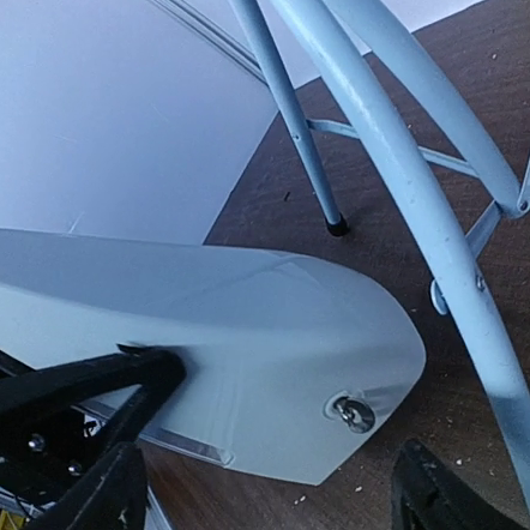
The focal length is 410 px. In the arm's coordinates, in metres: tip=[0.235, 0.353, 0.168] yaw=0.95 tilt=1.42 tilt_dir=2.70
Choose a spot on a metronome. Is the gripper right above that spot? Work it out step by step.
Metronome: at (230, 345)
Going straight down, the gripper lands at: (497, 512)
Gap right in the picture ≈ -0.020 m
Gap up in the picture ≈ 0.052 m
Picture right, in the arm's axes = (cos(yaw), sin(yaw)) = (cos(0.95), sin(0.95)) = (0.582, 0.813)
Picture up, in the arm's axes = (-sin(yaw), cos(yaw)) = (-0.813, 0.582)
Move = gap right × picture right + gap up × picture up = -0.020 × (0.582, 0.813) + 0.052 × (-0.813, 0.582) = (-0.054, 0.014) m
Target = tip + move = (0.235, 0.353) + (-0.054, 0.014) = (0.181, 0.367) m
Length of the move = √((-0.054)² + 0.014²) = 0.056 m
Lined up (within 0.02 m)? 0.056 ≥ 0.02, so no
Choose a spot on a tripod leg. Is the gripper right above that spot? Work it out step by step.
Tripod leg: at (410, 178)
Going straight down, the gripper lands at: (497, 512)
Gap right in the picture ≈ 0.065 m, after correcting for the viewing angle (in raw pixels, the point is left of the landing spot)
Gap up in the picture ≈ 0.050 m
Picture right, in the arm's axes = (cos(yaw), sin(yaw)) = (cos(0.95), sin(0.95)) = (0.582, 0.813)
Picture up, in the arm's axes = (-sin(yaw), cos(yaw)) = (-0.813, 0.582)
Move = gap right × picture right + gap up × picture up = 0.065 × (0.582, 0.813) + 0.050 × (-0.813, 0.582) = (-0.003, 0.082) m
Target = tip + move = (0.235, 0.353) + (-0.003, 0.082) = (0.232, 0.435) m
Length of the move = √((-0.003)² + 0.082²) = 0.082 m
Lined up (within 0.02 m)? 0.082 ≥ 0.02, so no
